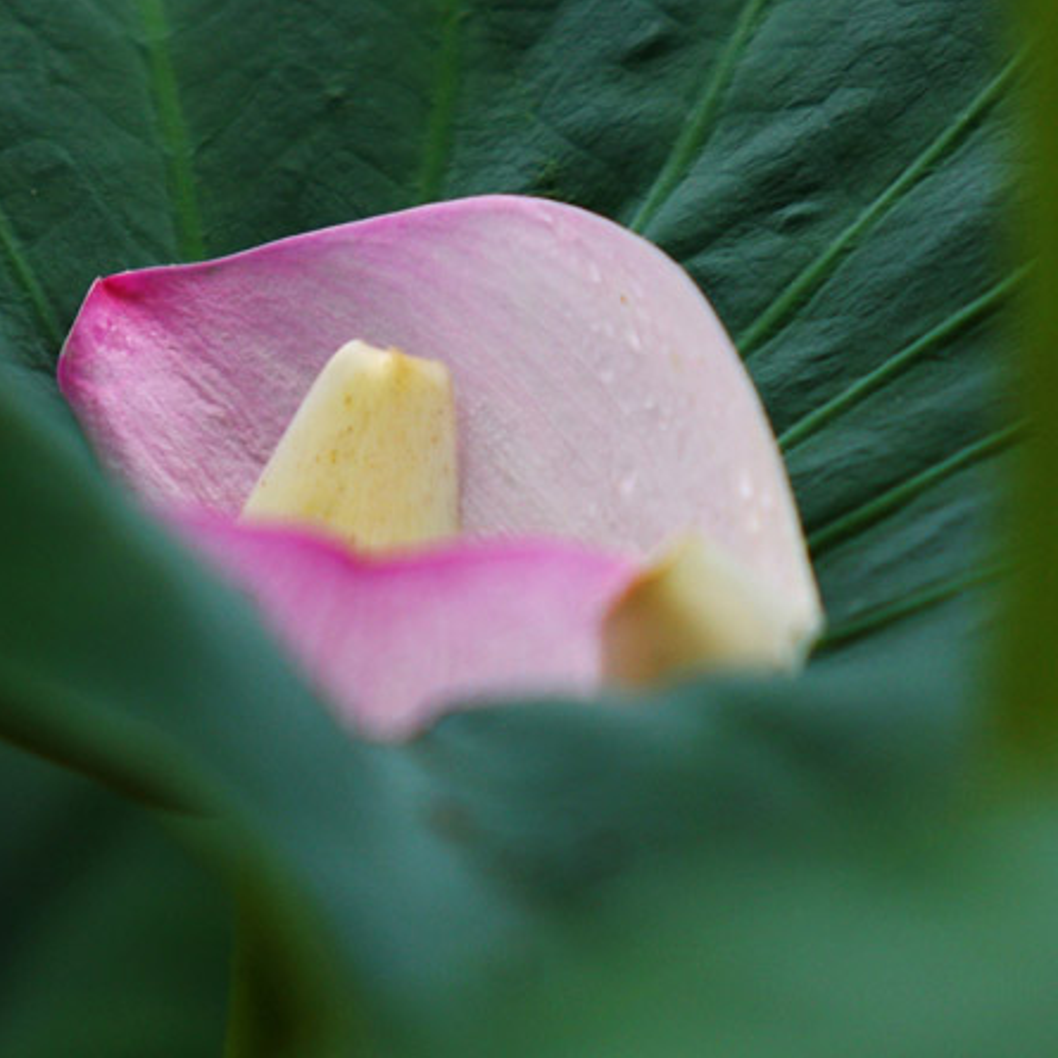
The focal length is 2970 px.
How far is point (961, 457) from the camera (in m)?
0.337
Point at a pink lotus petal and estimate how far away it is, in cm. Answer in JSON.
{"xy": [517, 353], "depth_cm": 33.9}
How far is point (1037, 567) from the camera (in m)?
0.209
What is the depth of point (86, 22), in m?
0.404
